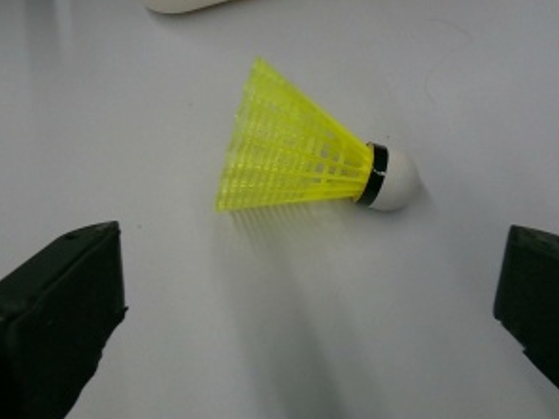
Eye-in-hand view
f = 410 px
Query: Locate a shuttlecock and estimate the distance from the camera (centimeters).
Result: (312,161), 16.1 cm
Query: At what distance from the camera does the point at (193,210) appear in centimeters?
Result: 19.0 cm
